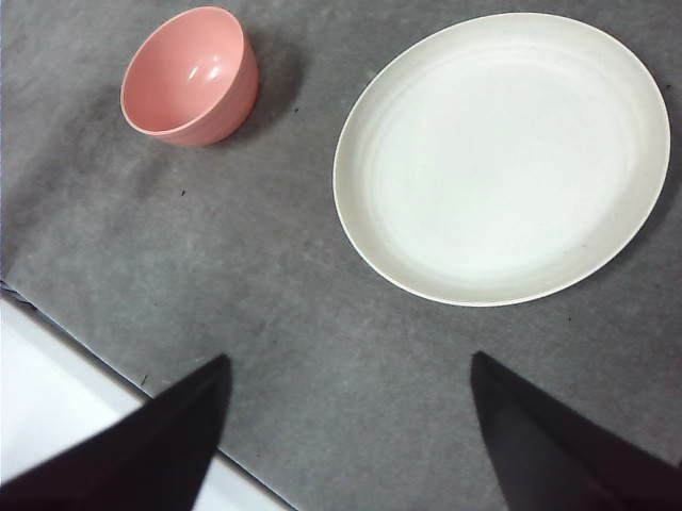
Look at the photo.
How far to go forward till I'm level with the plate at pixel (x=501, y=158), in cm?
Approximately 21.8 centimetres.
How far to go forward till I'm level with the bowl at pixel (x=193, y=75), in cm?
Approximately 39.1 centimetres.
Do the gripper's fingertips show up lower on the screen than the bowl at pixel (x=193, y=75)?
Yes.
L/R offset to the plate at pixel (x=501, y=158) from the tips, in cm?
10.1 centimetres to the right.
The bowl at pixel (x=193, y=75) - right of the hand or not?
No
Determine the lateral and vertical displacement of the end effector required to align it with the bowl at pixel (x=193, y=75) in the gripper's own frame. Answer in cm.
15.0 centimetres to the left, then 6.5 centimetres up.
